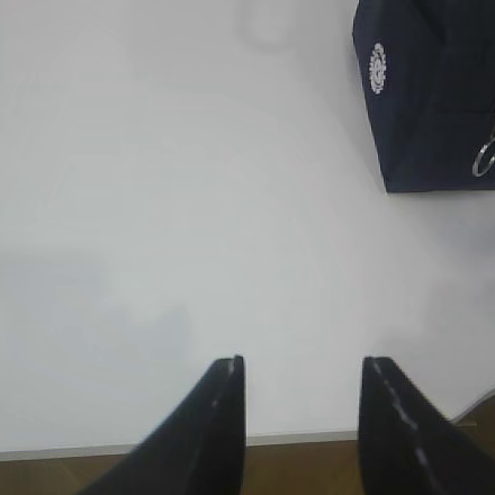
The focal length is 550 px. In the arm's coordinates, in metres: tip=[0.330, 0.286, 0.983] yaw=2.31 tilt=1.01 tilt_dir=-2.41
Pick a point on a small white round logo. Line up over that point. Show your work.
Small white round logo: at (378, 64)
Where the gripper would land: below the picture
Offset right in the picture ≈ 0.057 m
Offset up in the picture ≈ 0.290 m
Picture right, in the arm's axes = (cos(yaw), sin(yaw)) = (cos(2.31), sin(2.31)) = (-0.674, 0.739)
Picture up, in the arm's axes = (-sin(yaw), cos(yaw)) = (-0.739, -0.674)
Move = offset right * picture right + offset up * picture up = 0.057 * (-0.674, 0.739) + 0.290 * (-0.739, -0.674) = (-0.253, -0.153) m
Goal = tip + move = (0.330, 0.286) + (-0.253, -0.153) = (0.077, 0.133) m
Length of the move = sqrt((-0.253)^2 + (-0.153)^2) = 0.296 m
Lined up before the move (within 0.02 m)? 0.296 >= 0.02, so no
